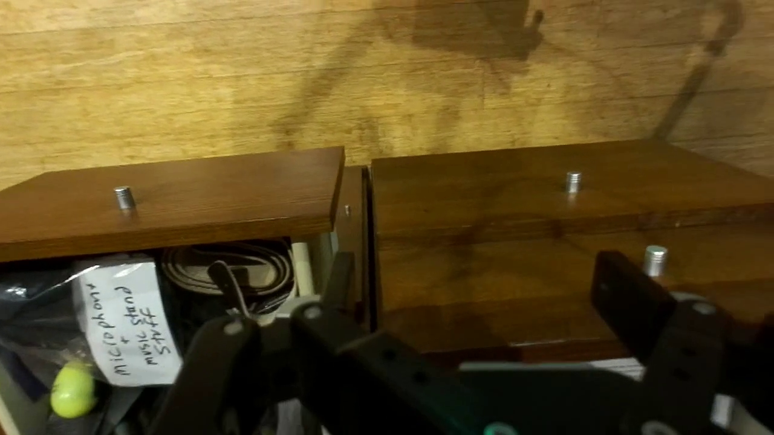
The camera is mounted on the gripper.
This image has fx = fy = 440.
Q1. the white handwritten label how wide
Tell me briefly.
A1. Just about 7.5 centimeters.

